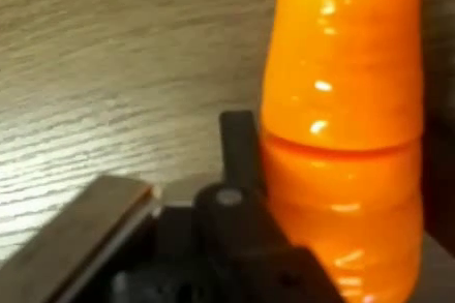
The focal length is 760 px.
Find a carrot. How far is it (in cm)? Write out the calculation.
Position in the image: (343, 76)
Edge pixels: (265, 74), (423, 74)
Size in pixels = 423 - 265 = 158 px
Physical size: about 3.0 cm
Distance from the camera = focal length * physical size / size in pixels = 760 * 3.0 / 158 = 14.4 cm
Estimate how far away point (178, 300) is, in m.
0.119
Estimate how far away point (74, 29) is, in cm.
20.2
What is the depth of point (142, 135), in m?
0.204
